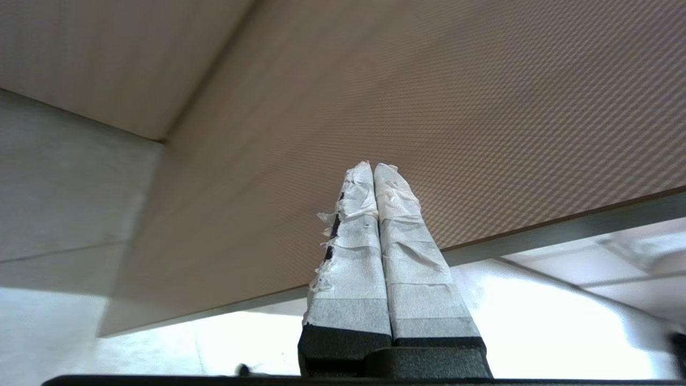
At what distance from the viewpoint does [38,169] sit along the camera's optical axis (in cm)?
64.8

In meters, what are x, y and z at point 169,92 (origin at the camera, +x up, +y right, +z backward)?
(0.186, -0.311, -0.621)

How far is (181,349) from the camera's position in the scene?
0.707 meters

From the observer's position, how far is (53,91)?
0.624 m

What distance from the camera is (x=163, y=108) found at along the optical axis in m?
0.661

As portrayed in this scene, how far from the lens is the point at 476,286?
1526 millimetres

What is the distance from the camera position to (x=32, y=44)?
527 millimetres

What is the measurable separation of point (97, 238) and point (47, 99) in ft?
0.896

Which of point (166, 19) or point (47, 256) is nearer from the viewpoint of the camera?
point (166, 19)

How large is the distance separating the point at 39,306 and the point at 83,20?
475 millimetres

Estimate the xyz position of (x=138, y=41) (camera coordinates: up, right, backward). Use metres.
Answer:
(0.233, -0.306, -0.518)

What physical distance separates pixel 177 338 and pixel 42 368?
0.210 meters

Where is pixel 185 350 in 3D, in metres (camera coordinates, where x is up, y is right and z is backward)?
(-0.319, -0.325, -0.710)

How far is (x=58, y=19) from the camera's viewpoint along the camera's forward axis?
1.596 ft

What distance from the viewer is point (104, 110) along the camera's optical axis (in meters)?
0.670

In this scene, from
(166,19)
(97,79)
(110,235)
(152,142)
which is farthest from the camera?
(152,142)

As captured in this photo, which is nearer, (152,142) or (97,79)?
(97,79)

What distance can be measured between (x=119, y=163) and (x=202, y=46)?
1.244 feet

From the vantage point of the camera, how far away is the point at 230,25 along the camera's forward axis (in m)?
0.492

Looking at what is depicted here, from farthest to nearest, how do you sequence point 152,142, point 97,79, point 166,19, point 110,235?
point 152,142 > point 110,235 > point 97,79 > point 166,19

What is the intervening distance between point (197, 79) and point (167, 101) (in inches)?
3.60

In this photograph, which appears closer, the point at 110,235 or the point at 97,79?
the point at 97,79

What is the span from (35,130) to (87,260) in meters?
0.272
